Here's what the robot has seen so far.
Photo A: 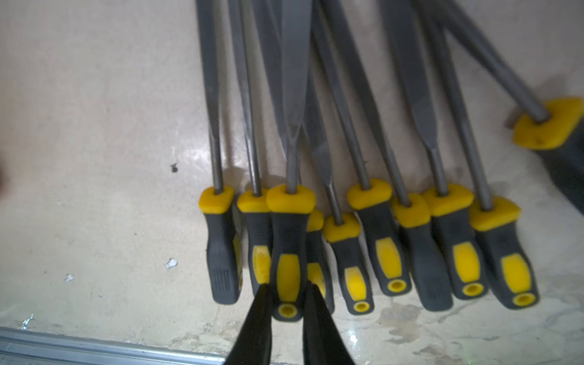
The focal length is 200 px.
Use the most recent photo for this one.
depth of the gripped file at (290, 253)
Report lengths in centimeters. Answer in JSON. {"value_cm": 8.0}
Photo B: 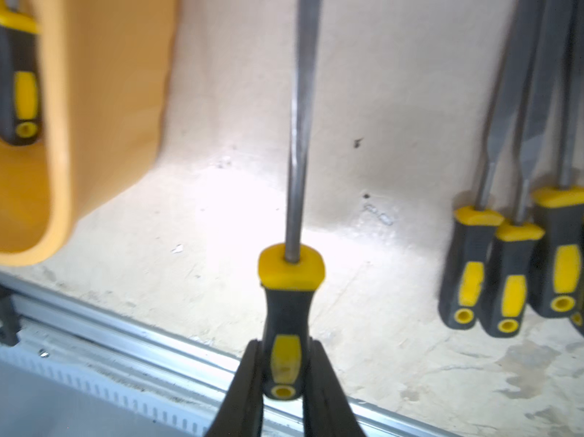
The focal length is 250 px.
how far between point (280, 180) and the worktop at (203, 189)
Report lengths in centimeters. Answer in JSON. {"value_cm": 4.6}
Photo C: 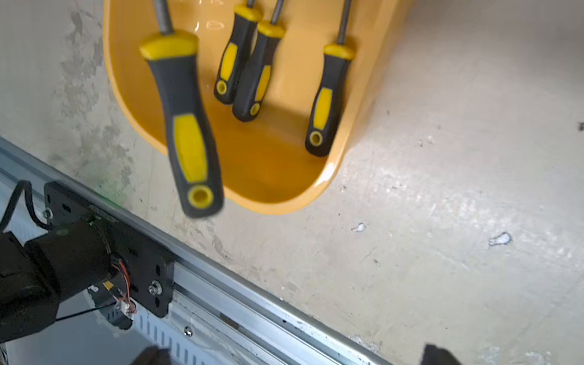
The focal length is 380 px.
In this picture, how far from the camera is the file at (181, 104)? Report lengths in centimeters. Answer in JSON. {"value_cm": 11.9}
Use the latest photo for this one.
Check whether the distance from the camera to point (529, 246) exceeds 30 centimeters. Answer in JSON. {"value": false}
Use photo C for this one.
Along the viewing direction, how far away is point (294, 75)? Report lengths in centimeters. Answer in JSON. {"value_cm": 23.7}
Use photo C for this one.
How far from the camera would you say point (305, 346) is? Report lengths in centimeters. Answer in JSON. {"value_cm": 30.6}
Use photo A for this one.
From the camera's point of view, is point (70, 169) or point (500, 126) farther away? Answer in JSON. {"value": "point (70, 169)"}
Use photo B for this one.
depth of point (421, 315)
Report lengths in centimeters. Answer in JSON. {"value_cm": 15.1}
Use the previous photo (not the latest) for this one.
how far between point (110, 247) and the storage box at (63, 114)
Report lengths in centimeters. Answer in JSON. {"value_cm": 13.4}
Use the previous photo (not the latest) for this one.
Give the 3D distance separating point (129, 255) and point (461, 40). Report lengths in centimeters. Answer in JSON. {"value_cm": 21.8}
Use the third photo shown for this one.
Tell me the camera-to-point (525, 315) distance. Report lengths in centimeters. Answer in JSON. {"value_cm": 21.0}
